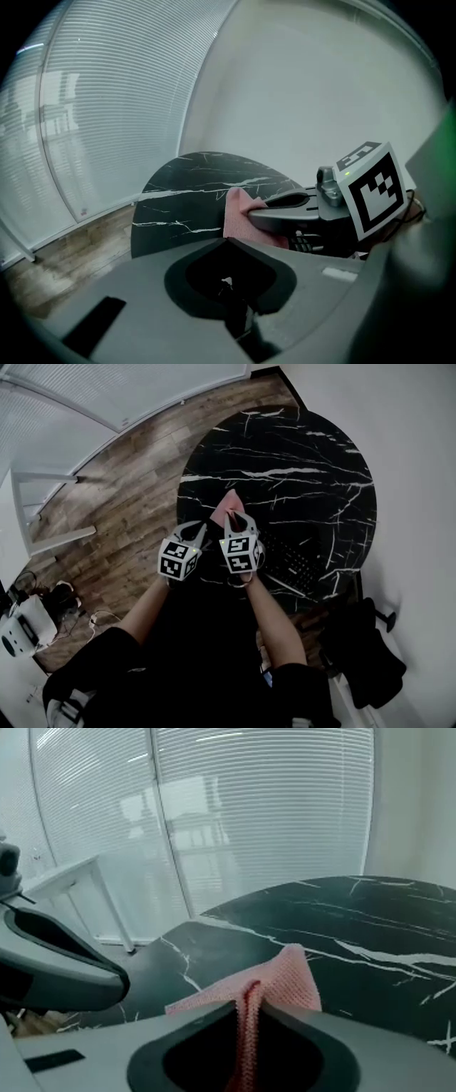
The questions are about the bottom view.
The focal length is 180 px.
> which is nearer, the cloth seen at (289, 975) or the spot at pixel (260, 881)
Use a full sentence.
Looking at the cloth seen at (289, 975) and the spot at pixel (260, 881), the camera sits closer to the cloth seen at (289, 975).
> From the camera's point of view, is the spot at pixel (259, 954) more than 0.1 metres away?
Yes
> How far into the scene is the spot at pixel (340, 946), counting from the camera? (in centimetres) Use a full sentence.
From the lens, the spot at pixel (340, 946) is about 17.4 centimetres away.
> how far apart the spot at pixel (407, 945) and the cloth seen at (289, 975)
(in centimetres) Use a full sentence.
The spot at pixel (407, 945) and the cloth seen at (289, 975) sit about 16.4 centimetres from each other.
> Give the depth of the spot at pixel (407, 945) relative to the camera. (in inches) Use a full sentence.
In camera coordinates, the spot at pixel (407, 945) has a depth of 5.8 inches.
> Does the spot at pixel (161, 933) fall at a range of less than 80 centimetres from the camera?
No
